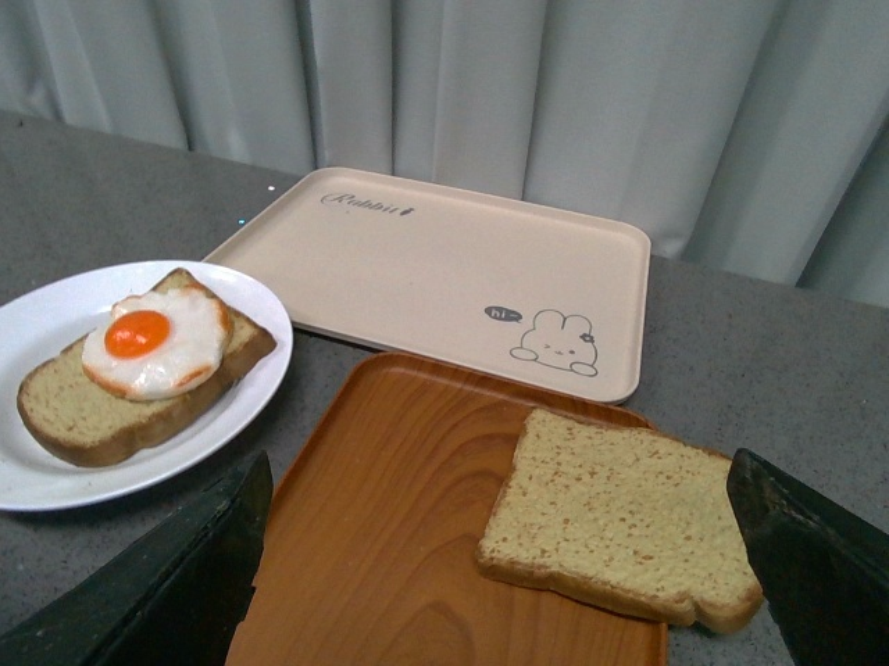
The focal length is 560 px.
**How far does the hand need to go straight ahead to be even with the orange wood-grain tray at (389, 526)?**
Depth-wise, along the approach, the orange wood-grain tray at (389, 526) lies in front of the fingers by 15 cm.

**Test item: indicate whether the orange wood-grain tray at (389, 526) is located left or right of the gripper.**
To bring the tool in line with the orange wood-grain tray at (389, 526), nudge it left.

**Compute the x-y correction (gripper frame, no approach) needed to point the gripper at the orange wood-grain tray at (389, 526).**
Aligning the claw with the orange wood-grain tray at (389, 526) in gripper coordinates takes 4 cm to the left and 18 cm down.

